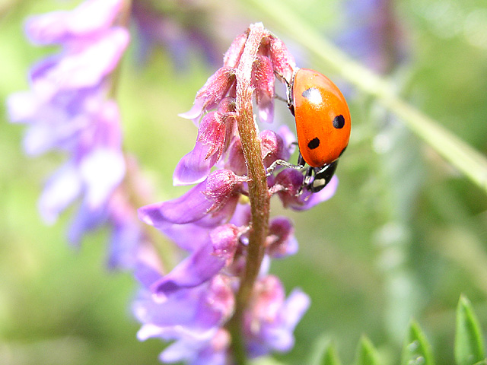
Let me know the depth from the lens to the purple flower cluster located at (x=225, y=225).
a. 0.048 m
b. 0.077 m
a
